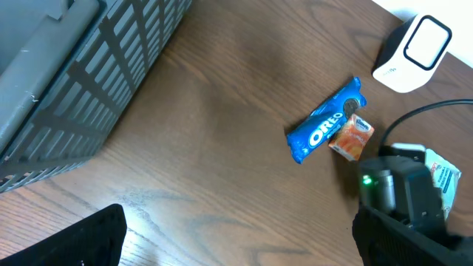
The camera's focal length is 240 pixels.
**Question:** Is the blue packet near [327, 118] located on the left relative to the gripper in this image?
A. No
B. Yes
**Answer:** A

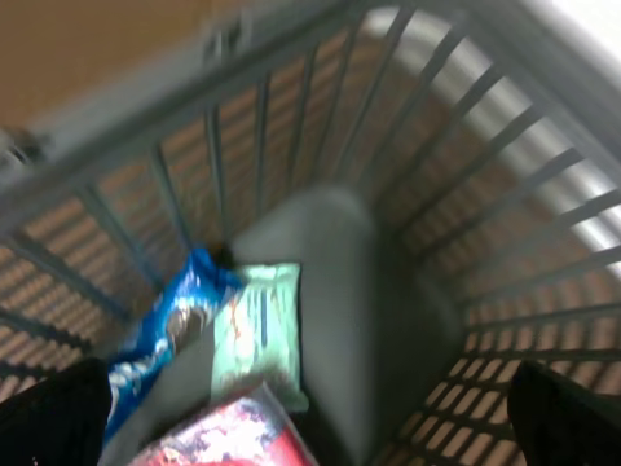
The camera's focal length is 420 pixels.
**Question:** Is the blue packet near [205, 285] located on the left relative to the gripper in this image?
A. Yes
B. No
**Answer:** A

